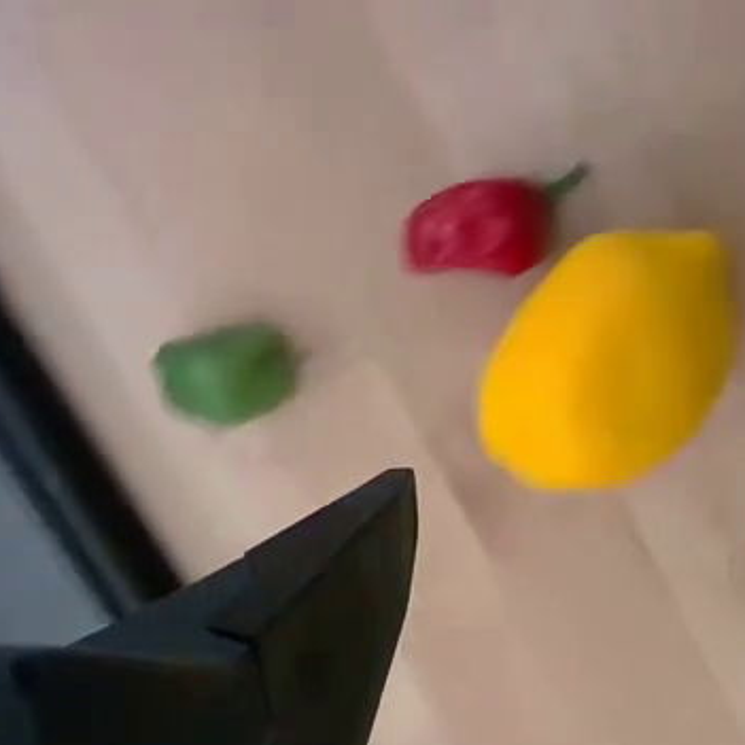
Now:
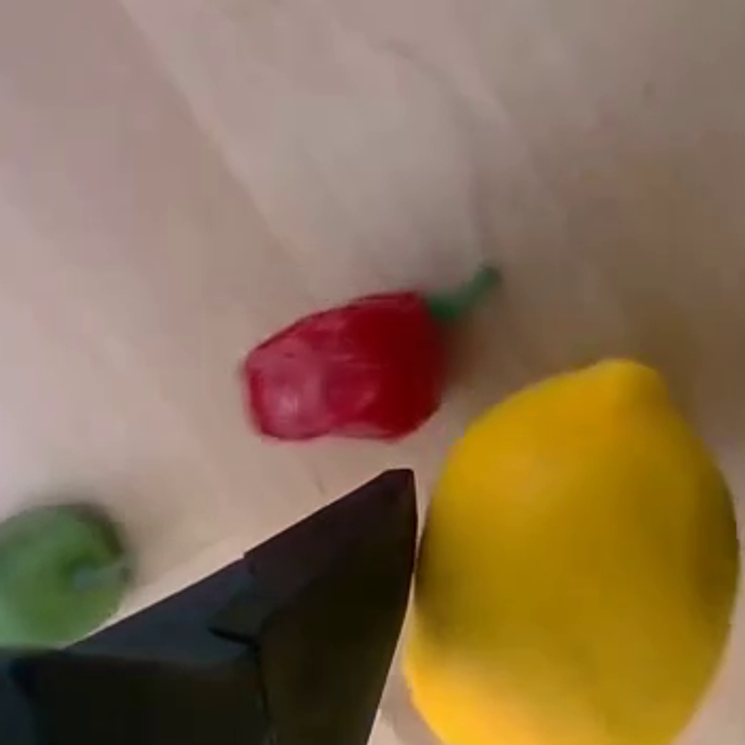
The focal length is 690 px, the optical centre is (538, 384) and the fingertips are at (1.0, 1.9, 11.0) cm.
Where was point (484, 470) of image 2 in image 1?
[569, 293]
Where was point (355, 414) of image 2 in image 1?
[482, 258]
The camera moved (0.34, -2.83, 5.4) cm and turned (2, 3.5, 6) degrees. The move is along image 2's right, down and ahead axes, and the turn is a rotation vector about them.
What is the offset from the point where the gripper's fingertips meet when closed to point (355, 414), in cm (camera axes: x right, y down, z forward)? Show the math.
Match in image 1: (482, 258)
Lens distortion: small
With the camera's turn undone = (482, 258) rotated by (-2, -3.5, -6) degrees = (428, 291)
Parallax in y = 291 - 414 = -123 px
Pixels from centre = 291 - 384 = -93 px
Depth = (focal length * move down - pixels from centre * move ahead) / parallax = (690 * (-2.83) - (-93) * 5.4) / (-123) = (-1952.7 - (-502.2)) / (-123) = -1450.5 / (-123) = 11.8 cm
Right of the camera = (x - centre x) * depth / focal length = (355 - 538) * 11.8 / 690 = -3.1 cm
Down from the camera = (y - centre y) * depth / focal length = (414 - 384) * 11.8 / 690 = 0.5 cm
Offset = (right, down, depth) - fingertips = (-3.1, 0.5, 11.8) - (1.0, 1.9, 11.0) = (-4.1, -1.4, 0.8) cm
Between the fingers? maybe
